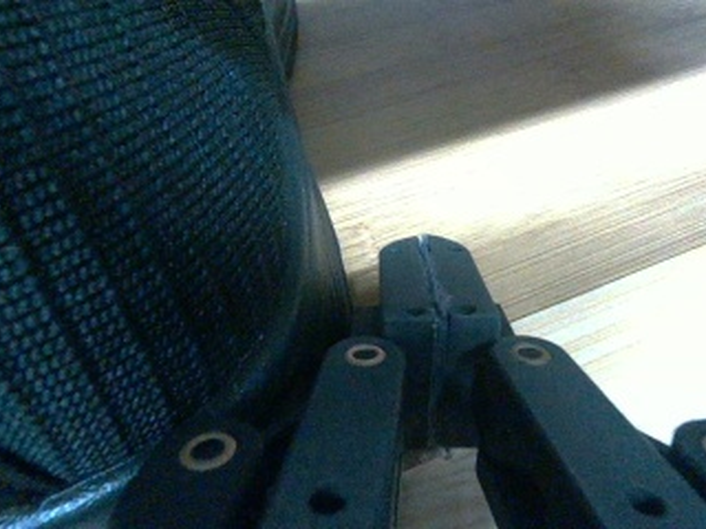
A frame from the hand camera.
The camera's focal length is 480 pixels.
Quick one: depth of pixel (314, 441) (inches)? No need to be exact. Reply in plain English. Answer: Roughly 2 inches from the viewpoint.
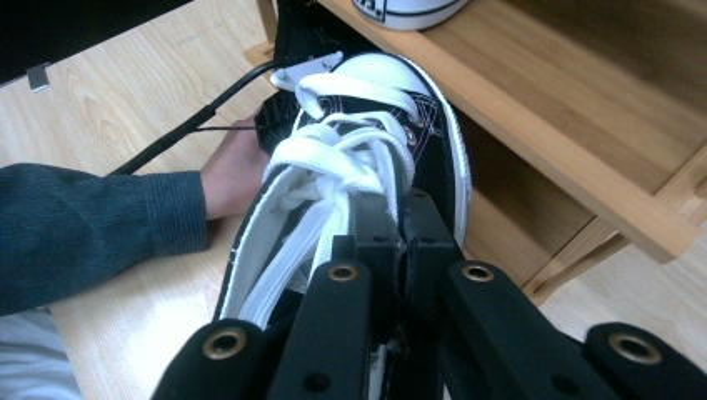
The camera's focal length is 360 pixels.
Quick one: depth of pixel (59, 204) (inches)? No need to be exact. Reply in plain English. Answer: Roughly 11 inches from the viewpoint.
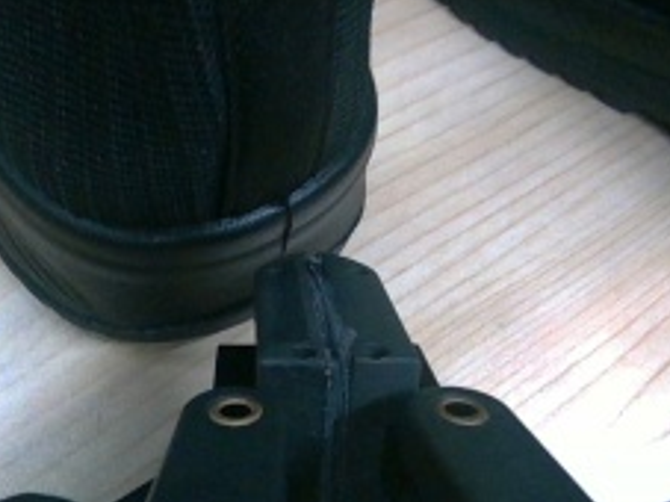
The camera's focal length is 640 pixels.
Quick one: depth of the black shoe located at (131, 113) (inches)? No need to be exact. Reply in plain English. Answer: Roughly 3 inches from the viewpoint.
